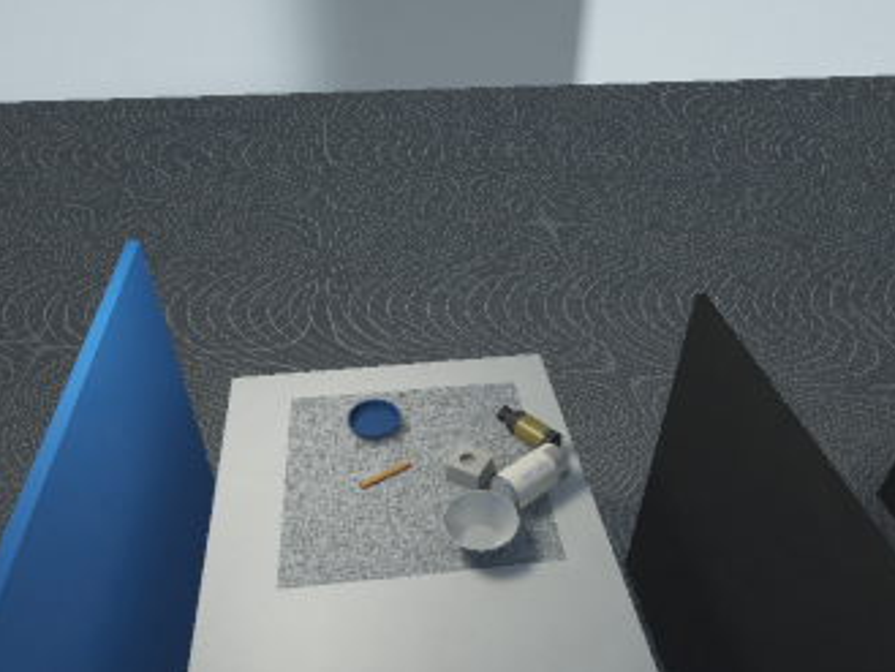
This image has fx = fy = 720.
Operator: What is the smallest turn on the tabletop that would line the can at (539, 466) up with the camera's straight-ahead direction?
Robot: Around 51°
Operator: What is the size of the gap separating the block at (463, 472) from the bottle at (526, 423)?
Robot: Around 3.1 in
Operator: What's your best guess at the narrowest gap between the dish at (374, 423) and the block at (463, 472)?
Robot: Around 5.0 in
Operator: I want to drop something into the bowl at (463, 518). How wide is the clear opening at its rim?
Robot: Around 4.4 in
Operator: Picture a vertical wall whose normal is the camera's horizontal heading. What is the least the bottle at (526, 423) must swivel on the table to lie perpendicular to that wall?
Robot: Around 45°
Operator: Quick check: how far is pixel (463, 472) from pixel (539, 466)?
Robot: Around 4.9 in
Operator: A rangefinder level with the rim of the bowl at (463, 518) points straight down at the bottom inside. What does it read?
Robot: Around 1.7 in
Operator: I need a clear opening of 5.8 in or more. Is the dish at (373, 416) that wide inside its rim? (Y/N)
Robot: N
